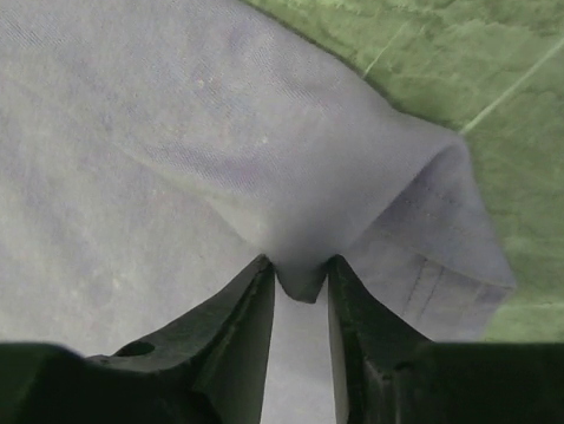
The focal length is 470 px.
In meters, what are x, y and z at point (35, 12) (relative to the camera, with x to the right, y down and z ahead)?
(-0.064, -0.052, 0.124)

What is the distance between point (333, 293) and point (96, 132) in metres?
0.08

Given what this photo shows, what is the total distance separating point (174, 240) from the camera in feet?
0.51

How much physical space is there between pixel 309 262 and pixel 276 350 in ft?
0.15

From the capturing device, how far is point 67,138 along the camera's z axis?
142 millimetres

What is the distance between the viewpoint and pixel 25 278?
170mm

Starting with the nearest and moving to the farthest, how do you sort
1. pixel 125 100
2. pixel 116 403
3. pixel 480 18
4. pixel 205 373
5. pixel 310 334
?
pixel 116 403, pixel 205 373, pixel 480 18, pixel 125 100, pixel 310 334

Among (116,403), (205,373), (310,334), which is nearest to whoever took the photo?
(116,403)

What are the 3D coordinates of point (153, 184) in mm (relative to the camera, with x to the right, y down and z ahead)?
(-39, -8, 147)

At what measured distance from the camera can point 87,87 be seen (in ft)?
0.44

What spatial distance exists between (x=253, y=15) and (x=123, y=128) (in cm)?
5.0

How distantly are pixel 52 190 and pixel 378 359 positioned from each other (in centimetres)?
12.2

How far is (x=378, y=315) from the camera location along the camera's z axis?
0.09 metres

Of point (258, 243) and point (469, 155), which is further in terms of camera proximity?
point (258, 243)

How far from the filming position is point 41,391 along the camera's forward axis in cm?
3.6

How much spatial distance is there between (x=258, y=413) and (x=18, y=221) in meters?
0.10

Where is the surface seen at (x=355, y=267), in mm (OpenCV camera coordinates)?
(25, 19, 154)

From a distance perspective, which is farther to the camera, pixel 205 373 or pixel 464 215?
pixel 464 215

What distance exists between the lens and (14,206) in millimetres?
155

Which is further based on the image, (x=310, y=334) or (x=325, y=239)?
(x=310, y=334)

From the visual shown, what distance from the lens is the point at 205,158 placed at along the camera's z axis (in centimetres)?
13.9

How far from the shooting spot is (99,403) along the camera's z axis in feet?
0.14

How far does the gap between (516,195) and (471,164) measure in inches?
0.71
